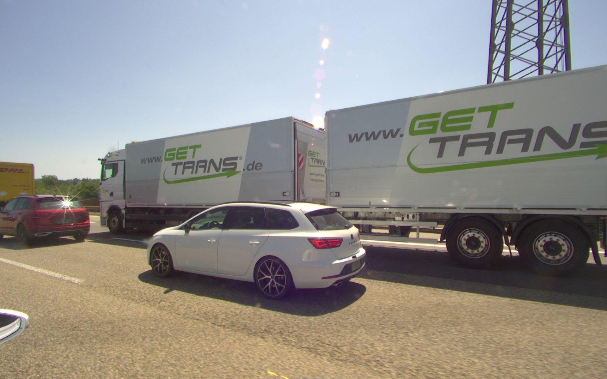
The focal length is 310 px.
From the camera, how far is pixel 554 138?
224 inches

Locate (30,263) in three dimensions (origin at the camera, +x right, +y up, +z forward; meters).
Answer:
(-6.40, -1.54, 7.27)

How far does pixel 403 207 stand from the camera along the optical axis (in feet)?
23.1

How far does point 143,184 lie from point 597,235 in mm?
13832

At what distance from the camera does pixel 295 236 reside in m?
4.50

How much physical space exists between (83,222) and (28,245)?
62.1 inches

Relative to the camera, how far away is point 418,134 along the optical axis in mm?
6901

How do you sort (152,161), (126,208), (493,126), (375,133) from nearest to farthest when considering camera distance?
(493,126) < (375,133) < (152,161) < (126,208)

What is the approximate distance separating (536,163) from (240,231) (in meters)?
5.65

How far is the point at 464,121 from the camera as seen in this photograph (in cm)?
642

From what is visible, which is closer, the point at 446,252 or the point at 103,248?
the point at 446,252

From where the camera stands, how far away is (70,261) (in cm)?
743

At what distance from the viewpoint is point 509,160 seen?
6057 mm

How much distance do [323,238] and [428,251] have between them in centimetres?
558

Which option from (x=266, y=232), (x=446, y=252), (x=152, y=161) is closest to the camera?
(x=266, y=232)

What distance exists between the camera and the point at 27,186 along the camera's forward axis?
2303cm

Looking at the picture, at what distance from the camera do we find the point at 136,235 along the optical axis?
1252 centimetres

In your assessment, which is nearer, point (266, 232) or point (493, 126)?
point (266, 232)

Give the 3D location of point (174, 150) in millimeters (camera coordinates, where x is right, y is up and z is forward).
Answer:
(-4743, 1572, 11354)

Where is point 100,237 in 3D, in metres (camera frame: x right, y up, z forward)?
(-7.83, -1.57, 11.93)

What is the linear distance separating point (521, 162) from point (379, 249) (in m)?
4.20

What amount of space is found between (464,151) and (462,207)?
1124 mm
